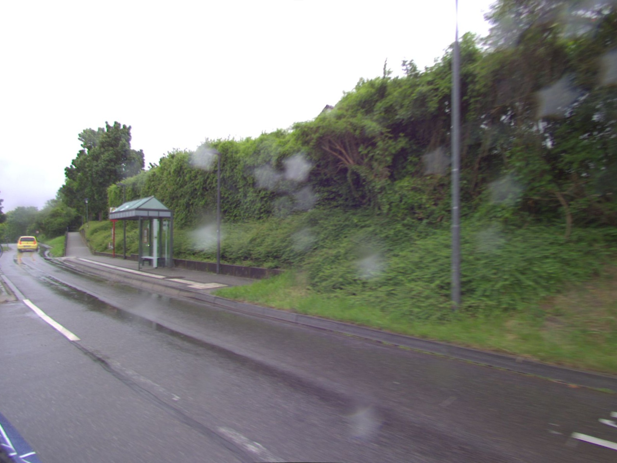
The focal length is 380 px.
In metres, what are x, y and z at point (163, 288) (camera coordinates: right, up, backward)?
(-4.43, -1.68, -11.69)

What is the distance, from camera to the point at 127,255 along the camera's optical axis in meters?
24.0

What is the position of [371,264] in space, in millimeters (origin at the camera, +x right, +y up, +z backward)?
(1405, -703, -8592)

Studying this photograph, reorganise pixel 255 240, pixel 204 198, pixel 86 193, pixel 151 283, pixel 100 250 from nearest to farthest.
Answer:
pixel 151 283, pixel 255 240, pixel 204 198, pixel 100 250, pixel 86 193

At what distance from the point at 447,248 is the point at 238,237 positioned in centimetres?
928

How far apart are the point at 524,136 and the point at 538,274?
159 inches

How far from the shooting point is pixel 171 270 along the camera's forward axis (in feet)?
53.8

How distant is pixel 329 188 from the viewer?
12901 mm

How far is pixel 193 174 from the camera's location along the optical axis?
768 inches

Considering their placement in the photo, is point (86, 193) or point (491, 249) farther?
point (86, 193)

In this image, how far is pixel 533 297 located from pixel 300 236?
7052 millimetres

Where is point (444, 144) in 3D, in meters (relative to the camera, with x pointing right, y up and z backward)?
(3.66, 2.28, -10.45)

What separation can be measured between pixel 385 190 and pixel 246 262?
6129 millimetres

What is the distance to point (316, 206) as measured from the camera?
13826 mm

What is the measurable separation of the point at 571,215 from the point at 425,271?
8.83 ft

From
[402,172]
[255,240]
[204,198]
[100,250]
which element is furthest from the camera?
[100,250]

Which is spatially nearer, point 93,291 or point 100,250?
point 93,291

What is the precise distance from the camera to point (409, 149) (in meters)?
11.4

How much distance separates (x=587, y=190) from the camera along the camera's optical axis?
734 centimetres

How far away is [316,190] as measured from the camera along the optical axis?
13770 millimetres

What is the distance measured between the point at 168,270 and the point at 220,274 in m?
3.47

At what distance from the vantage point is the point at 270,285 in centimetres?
979

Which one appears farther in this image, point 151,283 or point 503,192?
point 151,283
